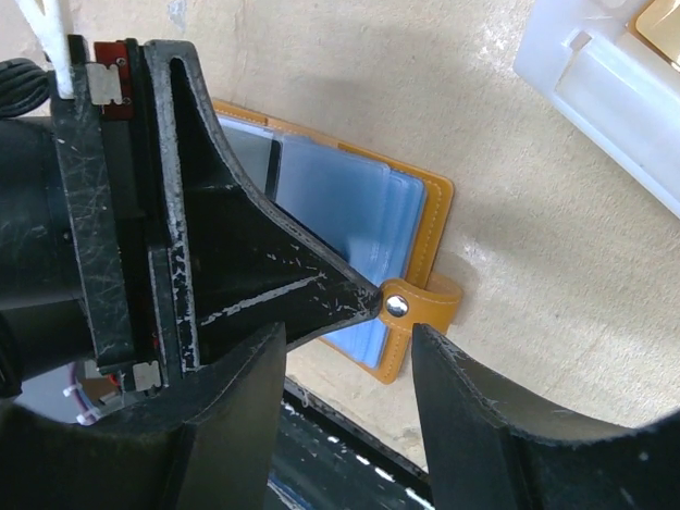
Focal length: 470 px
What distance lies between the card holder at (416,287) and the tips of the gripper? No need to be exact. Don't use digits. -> five centimetres
